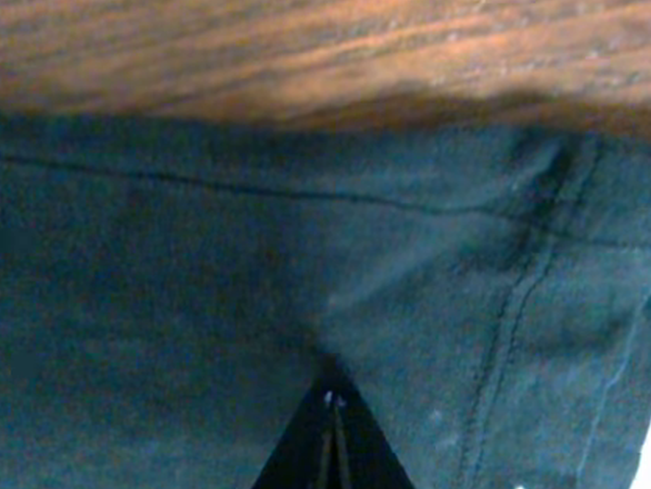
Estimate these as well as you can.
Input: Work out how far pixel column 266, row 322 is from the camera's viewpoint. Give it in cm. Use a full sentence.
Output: The range from the camera to pixel column 266, row 322 is 9.4cm.
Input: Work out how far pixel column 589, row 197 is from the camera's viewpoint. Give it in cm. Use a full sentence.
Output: The range from the camera to pixel column 589, row 197 is 8.4cm.
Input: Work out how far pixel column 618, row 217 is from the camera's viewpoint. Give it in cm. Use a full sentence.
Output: The range from the camera to pixel column 618, row 217 is 8.4cm.
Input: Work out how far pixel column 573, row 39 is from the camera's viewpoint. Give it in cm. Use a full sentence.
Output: The range from the camera to pixel column 573, row 39 is 7.9cm.
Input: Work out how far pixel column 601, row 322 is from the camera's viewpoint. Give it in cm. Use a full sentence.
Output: The range from the camera to pixel column 601, row 322 is 9.1cm.
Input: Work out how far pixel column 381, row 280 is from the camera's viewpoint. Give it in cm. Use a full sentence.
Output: The range from the camera to pixel column 381, row 280 is 9.1cm.
